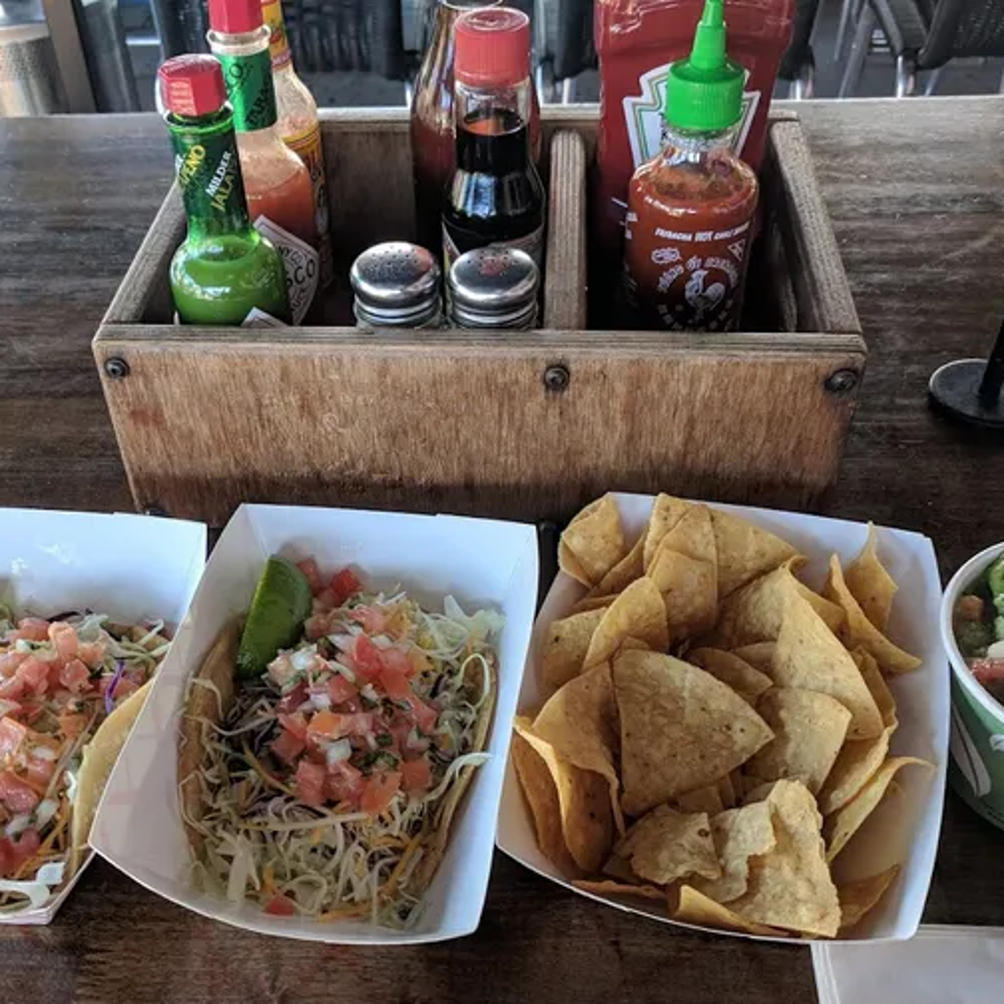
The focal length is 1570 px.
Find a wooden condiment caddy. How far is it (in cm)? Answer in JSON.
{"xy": [489, 381], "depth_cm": 55.7}
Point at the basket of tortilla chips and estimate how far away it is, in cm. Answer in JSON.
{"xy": [734, 722], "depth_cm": 49.8}
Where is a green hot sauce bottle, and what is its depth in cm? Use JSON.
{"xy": [214, 206], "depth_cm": 55.7}
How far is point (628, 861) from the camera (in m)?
0.490
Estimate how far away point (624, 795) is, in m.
0.501
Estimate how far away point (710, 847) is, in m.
0.472
